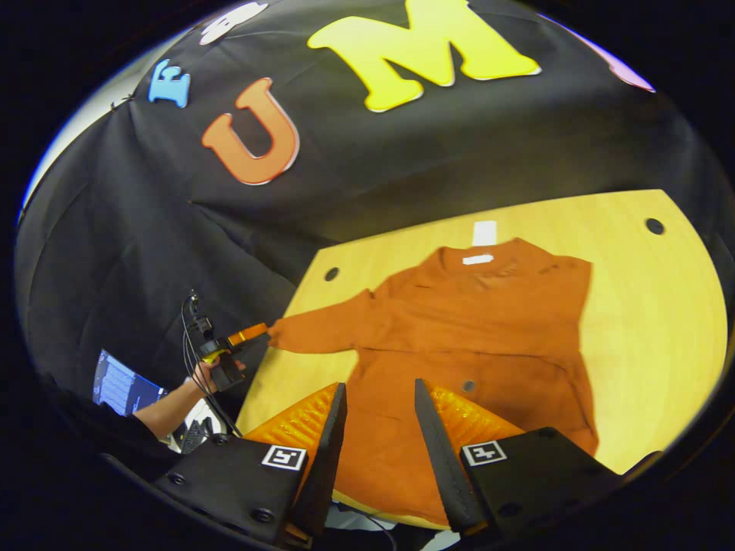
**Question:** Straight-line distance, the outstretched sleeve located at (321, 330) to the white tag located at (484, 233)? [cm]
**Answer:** Approx. 47.1 centimeters

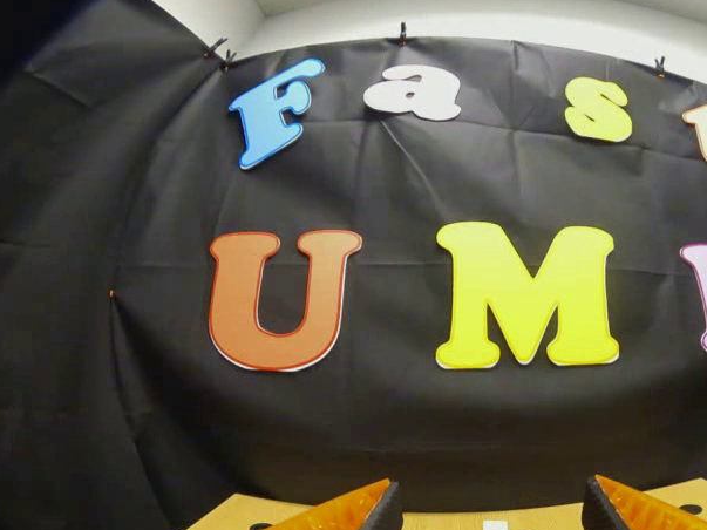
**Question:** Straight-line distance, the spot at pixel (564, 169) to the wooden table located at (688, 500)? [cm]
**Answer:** Approx. 84.7 centimeters

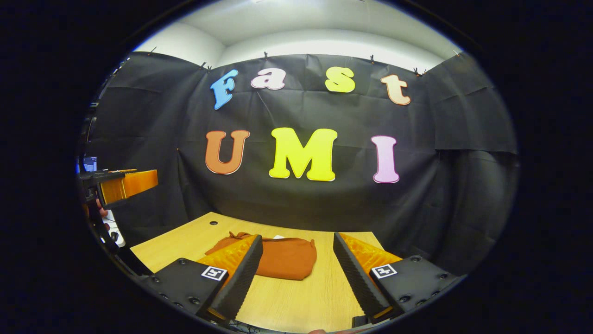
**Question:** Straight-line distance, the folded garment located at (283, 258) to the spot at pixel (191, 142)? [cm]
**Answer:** Approx. 95.7 centimeters

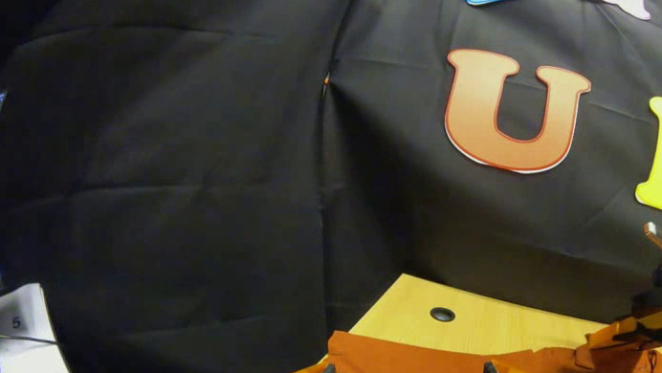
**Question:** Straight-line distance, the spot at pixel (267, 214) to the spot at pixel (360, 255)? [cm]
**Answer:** Approx. 27.6 centimeters

